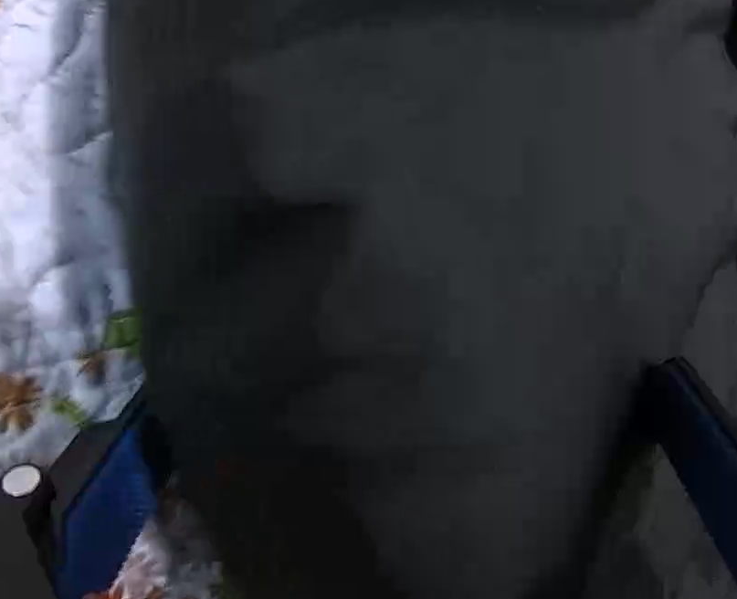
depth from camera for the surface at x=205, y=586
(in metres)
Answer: 0.111 metres.
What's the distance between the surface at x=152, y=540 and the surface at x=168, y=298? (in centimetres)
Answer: 5.5 centimetres.
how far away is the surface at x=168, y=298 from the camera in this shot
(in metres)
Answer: 0.089 metres.
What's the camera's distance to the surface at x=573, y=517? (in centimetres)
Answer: 9.1 centimetres.
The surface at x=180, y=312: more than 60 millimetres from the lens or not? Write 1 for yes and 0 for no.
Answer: 1
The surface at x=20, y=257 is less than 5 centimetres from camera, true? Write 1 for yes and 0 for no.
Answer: 0
